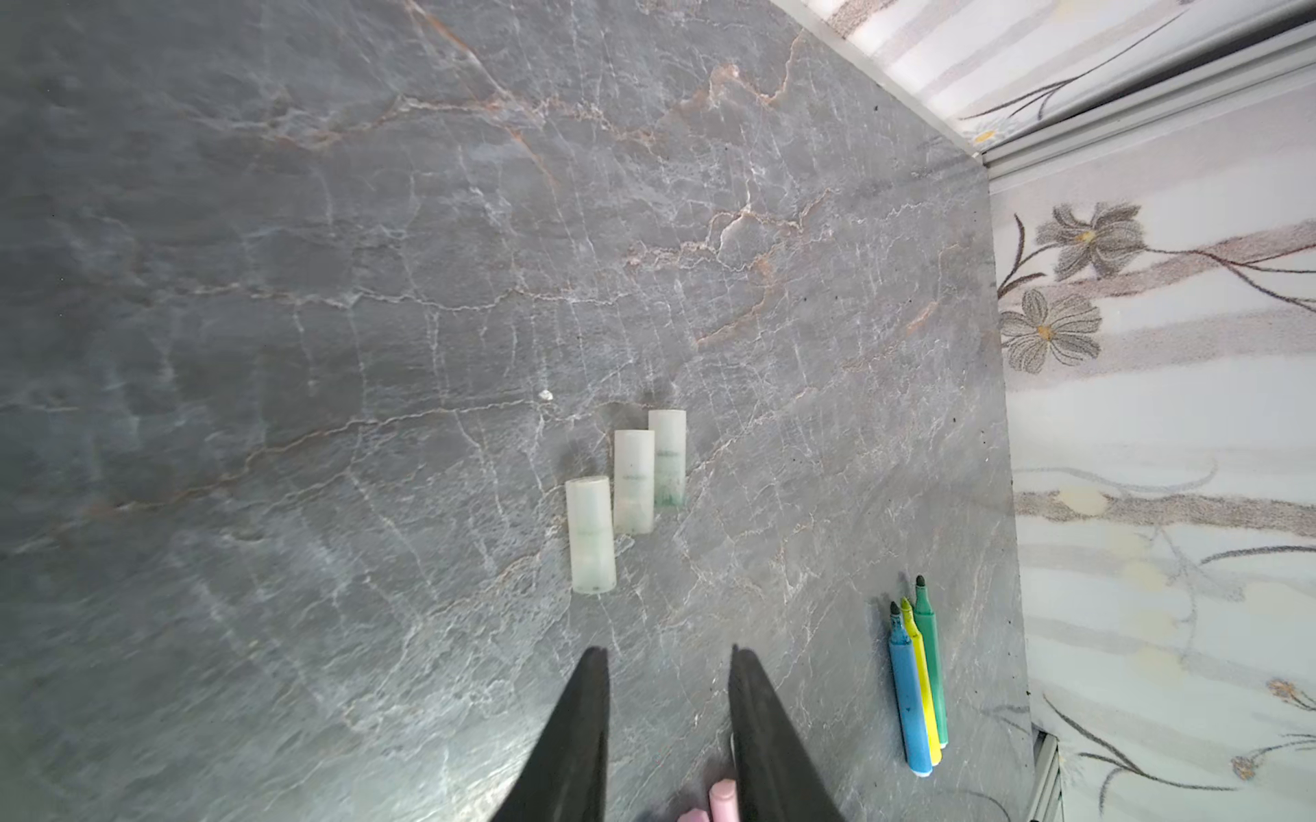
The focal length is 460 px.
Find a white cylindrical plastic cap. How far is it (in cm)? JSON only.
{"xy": [587, 492], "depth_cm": 15.5}
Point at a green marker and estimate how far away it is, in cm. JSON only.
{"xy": [925, 618], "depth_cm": 33.9}
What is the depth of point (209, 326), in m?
0.11
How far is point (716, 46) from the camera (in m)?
0.23
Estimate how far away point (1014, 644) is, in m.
0.53
